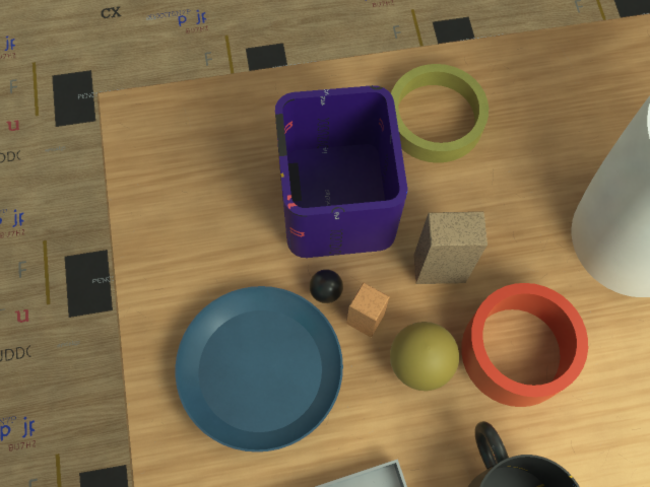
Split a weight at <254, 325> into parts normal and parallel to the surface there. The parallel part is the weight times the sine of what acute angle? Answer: 0 deg.
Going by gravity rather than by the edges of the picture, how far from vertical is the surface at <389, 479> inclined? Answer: 90 deg.
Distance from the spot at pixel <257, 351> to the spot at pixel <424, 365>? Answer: 0.15 meters.
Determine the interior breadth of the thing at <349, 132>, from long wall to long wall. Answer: 0.09 meters.
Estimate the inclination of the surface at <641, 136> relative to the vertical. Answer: 0 deg.
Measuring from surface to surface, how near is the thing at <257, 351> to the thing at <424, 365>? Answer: 0.04 meters.
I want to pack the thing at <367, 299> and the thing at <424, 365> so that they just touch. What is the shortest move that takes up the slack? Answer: 0.02 meters.
